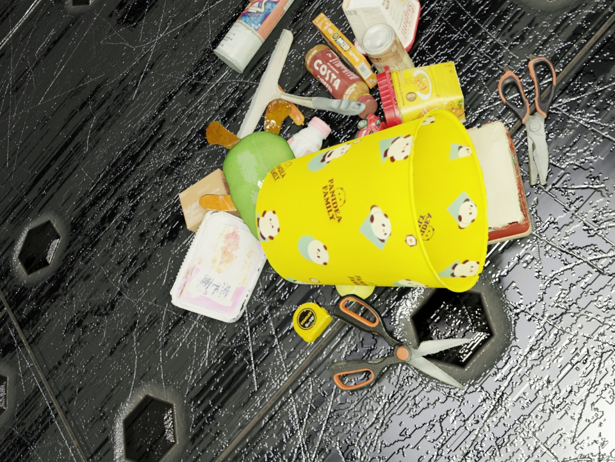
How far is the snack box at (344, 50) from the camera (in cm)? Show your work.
Opposite edges: (316, 17), (377, 84)
Real size ≈ 16.3 cm
Size in the image = sqrt((377 - 316)^2 + (84 - 17)^2) = 91 px
Focal length ≈ 590 px
Depth = focal length * real size / size in the image = 590 * 16.3 / 91 = 105.7 cm
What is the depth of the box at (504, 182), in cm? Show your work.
Opposite edges: (488, 122), (511, 239)
Real size ≈ 17.6 cm
Size in the image = sqrt((511 - 488)^2 + (239 - 122)^2) = 119 px
Depth = focal length * real size / size in the image = 590 * 17.6 / 119 = 87.3 cm
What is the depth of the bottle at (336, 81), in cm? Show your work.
Opposite edges: (308, 50), (373, 113)
Real size ≈ 16.3 cm
Size in the image = sqrt((373 - 308)^2 + (113 - 50)^2) = 91 px
Depth = focal length * real size / size in the image = 590 * 16.3 / 91 = 105.7 cm
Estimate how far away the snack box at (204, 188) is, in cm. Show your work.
Opposite edges: (183, 215), (228, 186)
Real size ≈ 9.6 cm
Size in the image = sqrt((228 - 183)^2 + (215 - 186)^2) = 54 px
Depth = focal length * real size / size in the image = 590 * 9.6 / 54 = 104.9 cm
